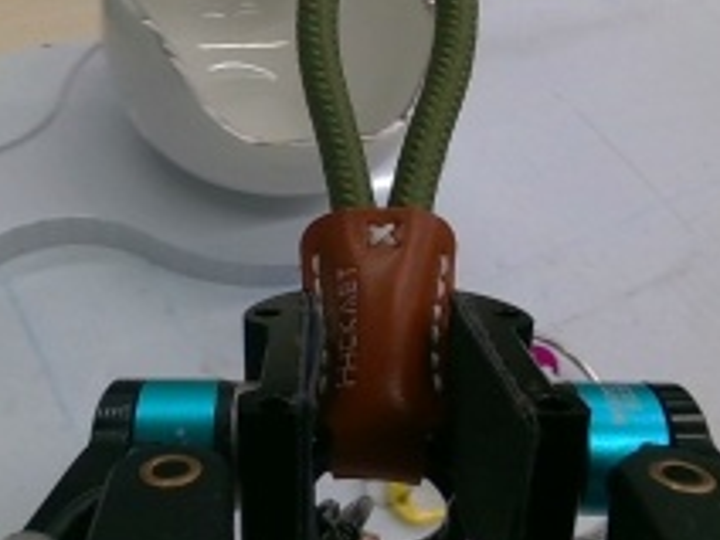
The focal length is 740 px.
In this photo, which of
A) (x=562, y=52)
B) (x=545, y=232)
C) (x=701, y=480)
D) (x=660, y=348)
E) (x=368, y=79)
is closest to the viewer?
(x=701, y=480)

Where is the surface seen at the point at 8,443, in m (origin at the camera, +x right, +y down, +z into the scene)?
(-0.121, 0.060, 0.242)

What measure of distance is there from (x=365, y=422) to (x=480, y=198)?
0.305 meters

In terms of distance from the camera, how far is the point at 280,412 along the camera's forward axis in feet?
0.247

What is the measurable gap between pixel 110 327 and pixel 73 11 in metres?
0.225

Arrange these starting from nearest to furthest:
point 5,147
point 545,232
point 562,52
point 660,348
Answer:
point 5,147, point 660,348, point 545,232, point 562,52

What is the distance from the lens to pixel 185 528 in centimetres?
6.0

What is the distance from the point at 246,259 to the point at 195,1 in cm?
11.5

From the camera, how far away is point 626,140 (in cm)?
45.2

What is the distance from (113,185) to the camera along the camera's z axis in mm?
306

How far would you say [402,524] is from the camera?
264 millimetres

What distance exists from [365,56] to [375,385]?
266mm

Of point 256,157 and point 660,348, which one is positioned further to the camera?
point 660,348

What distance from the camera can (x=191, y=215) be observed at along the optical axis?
12.16 inches

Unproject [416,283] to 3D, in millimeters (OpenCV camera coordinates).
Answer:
(7, 2, 96)

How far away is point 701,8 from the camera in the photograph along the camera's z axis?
1.910 feet

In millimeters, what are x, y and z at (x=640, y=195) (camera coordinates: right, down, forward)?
(154, -41, 423)

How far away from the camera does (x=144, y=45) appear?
0.257 meters

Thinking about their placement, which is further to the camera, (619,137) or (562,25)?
(562,25)

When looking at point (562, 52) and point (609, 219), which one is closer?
point (609, 219)

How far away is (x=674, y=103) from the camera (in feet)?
1.605

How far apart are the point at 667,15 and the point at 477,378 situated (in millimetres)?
552

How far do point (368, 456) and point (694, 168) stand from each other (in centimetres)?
41.8
